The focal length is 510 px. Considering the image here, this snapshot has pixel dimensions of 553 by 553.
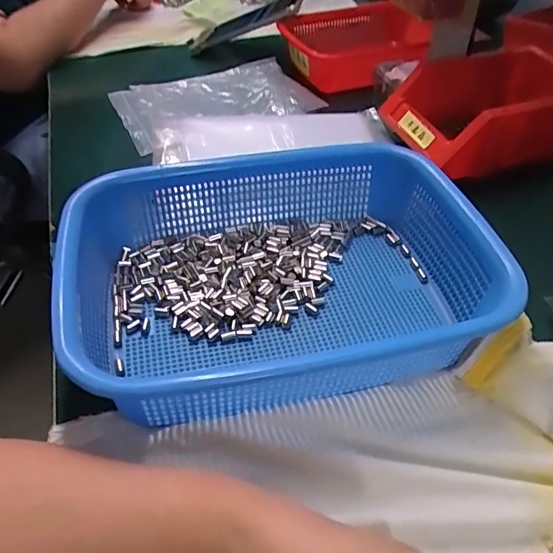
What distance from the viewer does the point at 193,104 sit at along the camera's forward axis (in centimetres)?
63.5

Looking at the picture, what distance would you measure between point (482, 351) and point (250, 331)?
157mm

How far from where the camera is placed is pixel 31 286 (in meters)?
1.285

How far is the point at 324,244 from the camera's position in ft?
1.413

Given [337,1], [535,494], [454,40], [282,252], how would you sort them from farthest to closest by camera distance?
[337,1]
[454,40]
[282,252]
[535,494]

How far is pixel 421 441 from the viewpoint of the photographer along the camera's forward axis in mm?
309

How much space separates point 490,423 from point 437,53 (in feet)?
1.308

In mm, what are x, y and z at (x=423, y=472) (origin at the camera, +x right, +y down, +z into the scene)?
(84, 112, 290)

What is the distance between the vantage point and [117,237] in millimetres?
398

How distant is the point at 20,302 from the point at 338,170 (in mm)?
1130

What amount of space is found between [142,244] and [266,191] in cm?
11.2

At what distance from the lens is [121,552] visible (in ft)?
0.726

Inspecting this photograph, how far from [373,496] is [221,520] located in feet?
0.347

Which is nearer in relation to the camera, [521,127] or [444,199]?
[444,199]

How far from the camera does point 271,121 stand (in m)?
0.576

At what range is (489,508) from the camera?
28.2 cm

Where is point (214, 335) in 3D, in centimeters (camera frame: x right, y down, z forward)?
(-4.5, 4.3, 36.3)

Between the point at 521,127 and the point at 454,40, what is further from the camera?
the point at 454,40

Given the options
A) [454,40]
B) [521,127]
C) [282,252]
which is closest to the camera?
[282,252]

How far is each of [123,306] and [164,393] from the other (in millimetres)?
139

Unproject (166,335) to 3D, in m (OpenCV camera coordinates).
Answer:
(-0.079, 0.042, 0.365)

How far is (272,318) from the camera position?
1.231 feet
